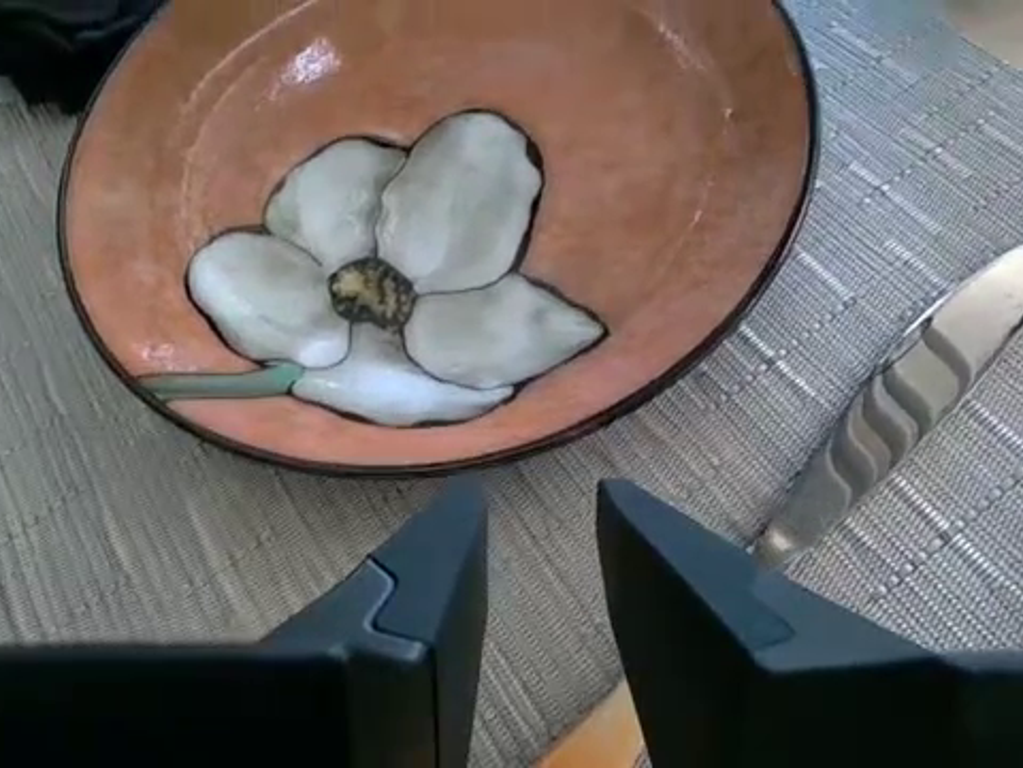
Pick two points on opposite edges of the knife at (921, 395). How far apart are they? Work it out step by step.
Real span ≈ 1.7 cm
Edge pixels: (889, 365), (942, 414)
Apparent span = √((942 − 889)² + (414 − 365)²) = 72 px
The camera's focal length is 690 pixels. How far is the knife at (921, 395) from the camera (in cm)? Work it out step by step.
Distance from the camera = focal length × real span ÷ apparent span = 690 × 1.7 ÷ 72 = 16.3 cm
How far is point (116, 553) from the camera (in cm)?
18.1
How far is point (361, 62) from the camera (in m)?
0.229
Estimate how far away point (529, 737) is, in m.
0.151
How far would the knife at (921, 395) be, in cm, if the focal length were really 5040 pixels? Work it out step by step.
Distance from the camera = focal length × real span ÷ apparent span = 5040 × 1.7 ÷ 72 = 119.0 cm
